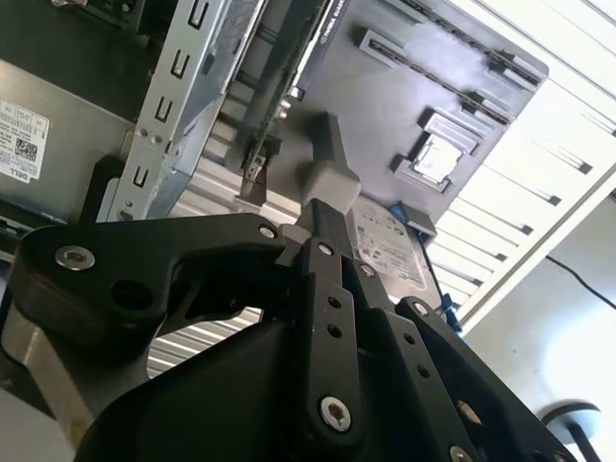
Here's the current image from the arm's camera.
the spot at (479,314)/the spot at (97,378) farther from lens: the spot at (479,314)
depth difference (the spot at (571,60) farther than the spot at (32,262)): 25.9 cm
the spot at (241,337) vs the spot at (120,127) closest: the spot at (241,337)
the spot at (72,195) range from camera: 21.6 cm
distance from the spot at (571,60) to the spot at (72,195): 38.8 cm
